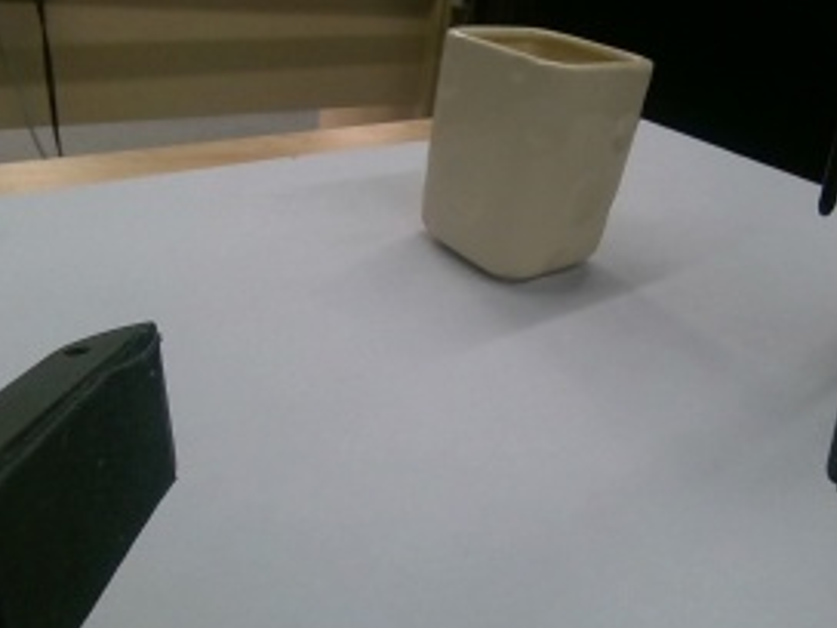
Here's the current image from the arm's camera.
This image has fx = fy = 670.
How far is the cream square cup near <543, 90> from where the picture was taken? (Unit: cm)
approximately 28.3 centimeters
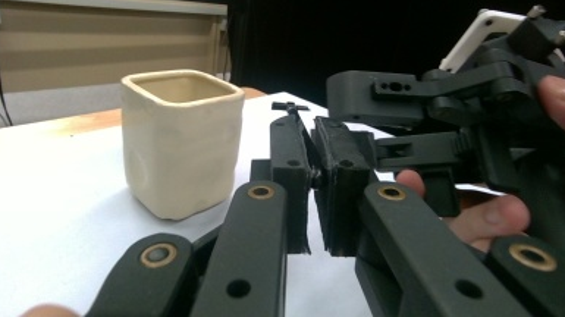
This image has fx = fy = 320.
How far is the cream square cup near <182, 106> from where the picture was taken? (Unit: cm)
approximately 22.0 centimeters
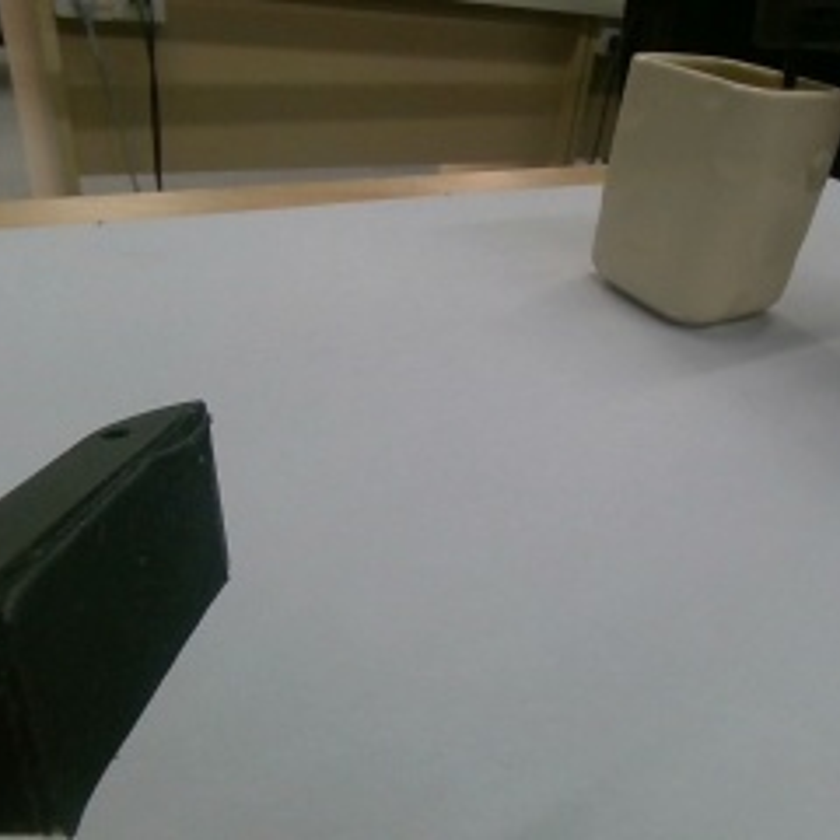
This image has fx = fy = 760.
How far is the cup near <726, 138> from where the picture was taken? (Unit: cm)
approximately 30.8 centimeters
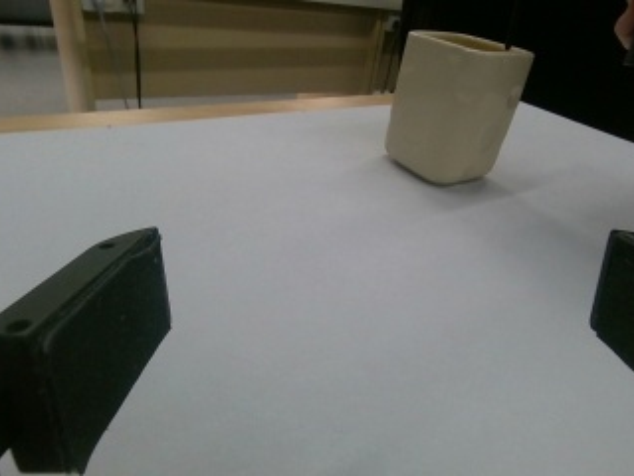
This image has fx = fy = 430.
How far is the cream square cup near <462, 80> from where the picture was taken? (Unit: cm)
approximately 30.8 centimeters
